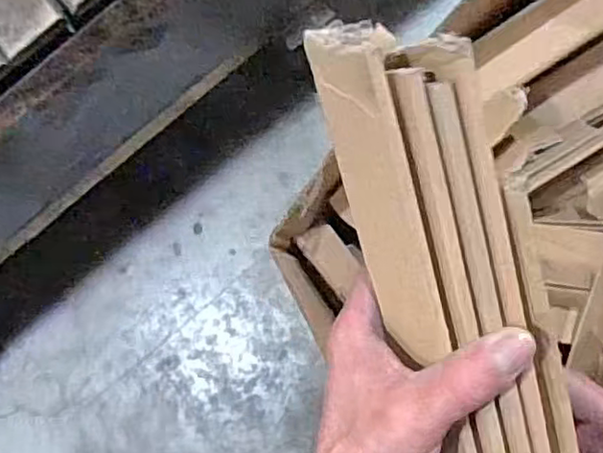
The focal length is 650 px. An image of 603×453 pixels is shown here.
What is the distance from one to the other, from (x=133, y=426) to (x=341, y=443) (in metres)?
1.29

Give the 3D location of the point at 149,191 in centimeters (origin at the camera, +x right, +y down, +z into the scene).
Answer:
(-31.1, -6.9, 144.2)

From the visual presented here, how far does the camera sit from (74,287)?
1.49 metres

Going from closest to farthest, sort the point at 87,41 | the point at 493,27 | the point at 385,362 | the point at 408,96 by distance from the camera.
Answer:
1. the point at 408,96
2. the point at 385,362
3. the point at 493,27
4. the point at 87,41

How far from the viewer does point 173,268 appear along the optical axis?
4.815 ft

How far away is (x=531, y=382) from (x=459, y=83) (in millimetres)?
123

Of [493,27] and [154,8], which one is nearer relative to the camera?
[493,27]

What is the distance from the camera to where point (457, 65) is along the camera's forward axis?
21.9 cm

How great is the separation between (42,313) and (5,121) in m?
0.65

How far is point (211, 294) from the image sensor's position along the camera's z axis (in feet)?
4.76

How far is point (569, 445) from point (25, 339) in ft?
4.77

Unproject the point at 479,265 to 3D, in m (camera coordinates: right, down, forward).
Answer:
(0.069, 0.015, 0.239)

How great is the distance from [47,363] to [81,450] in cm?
20.7

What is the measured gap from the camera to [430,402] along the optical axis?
9.41 inches

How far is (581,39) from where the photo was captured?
798 millimetres

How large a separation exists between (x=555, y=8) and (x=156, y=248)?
38.39 inches

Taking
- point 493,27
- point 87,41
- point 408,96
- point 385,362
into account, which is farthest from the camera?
point 87,41

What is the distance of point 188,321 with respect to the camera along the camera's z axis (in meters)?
1.45

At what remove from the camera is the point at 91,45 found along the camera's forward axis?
0.95 meters

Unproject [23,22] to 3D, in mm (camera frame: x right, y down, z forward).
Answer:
(-342, -253, 905)

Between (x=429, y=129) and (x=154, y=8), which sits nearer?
(x=429, y=129)

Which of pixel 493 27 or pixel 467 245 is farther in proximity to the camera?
pixel 493 27

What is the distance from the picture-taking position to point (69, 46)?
36.87 inches
